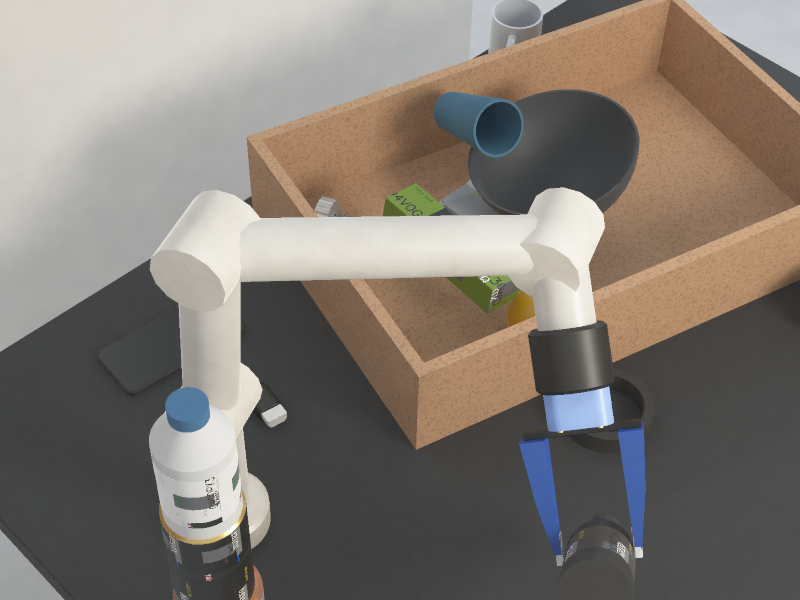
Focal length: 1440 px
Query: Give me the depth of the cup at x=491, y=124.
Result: 1.67m
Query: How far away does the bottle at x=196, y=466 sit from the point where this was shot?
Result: 1.00m
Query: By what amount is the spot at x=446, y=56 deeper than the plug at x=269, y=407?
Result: 0.89m
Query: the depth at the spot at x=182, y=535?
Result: 1.07m
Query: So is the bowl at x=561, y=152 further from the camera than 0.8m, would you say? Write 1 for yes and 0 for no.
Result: 1
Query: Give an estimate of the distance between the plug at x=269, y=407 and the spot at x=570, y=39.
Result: 0.62m
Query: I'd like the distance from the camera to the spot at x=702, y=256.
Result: 1.52m
